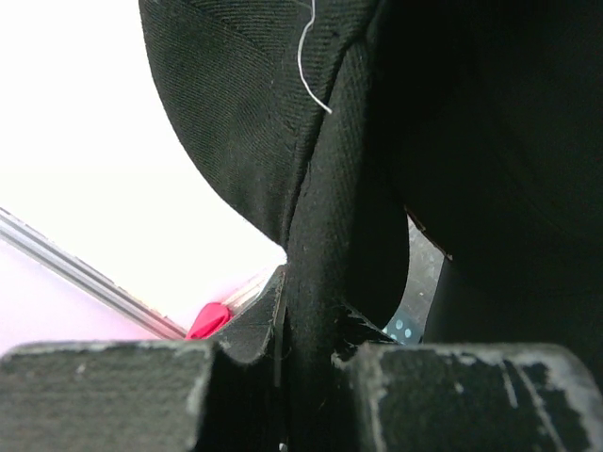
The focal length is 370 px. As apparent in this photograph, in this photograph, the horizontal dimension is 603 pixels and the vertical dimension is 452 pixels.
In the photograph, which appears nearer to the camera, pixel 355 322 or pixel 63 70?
pixel 355 322

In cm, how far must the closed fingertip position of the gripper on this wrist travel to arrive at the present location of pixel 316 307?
6.8

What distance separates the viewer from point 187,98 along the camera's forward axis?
11.3 centimetres

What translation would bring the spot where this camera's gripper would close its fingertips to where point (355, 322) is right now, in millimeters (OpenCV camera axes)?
(14, 4, -62)

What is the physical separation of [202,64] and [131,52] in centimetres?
48.4

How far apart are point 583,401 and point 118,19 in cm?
59.4

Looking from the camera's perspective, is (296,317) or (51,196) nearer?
(296,317)

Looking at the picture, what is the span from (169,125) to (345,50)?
53.3cm

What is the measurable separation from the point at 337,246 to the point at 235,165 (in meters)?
0.053

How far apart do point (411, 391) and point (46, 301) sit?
0.774 m

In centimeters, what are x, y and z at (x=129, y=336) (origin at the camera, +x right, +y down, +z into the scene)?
(-35.0, 21.9, 71.9)

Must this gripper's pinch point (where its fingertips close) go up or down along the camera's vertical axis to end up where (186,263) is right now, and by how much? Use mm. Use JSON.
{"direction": "down", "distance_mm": 53}

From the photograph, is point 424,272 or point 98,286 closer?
point 424,272

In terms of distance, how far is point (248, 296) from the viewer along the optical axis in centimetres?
71.8

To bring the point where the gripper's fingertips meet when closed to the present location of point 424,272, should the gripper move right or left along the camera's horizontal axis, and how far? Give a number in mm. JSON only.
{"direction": "right", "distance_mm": 135}

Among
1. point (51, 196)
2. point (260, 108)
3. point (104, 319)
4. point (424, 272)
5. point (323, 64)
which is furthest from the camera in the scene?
point (104, 319)

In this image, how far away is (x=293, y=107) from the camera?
0.091 m

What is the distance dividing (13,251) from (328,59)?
77.3cm

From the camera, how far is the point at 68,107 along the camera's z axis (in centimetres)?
54.4

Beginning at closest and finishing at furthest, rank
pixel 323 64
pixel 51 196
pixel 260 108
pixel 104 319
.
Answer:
pixel 323 64, pixel 260 108, pixel 51 196, pixel 104 319

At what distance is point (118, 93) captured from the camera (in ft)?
1.739

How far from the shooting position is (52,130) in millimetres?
565

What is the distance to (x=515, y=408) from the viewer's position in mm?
30

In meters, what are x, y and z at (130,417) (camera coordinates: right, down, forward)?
(-0.014, 0.016, 0.030)

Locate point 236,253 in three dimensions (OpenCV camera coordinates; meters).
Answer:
(-0.129, 0.052, 0.678)

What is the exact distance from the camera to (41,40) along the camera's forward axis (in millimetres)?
493

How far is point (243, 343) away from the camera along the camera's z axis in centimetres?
7.4
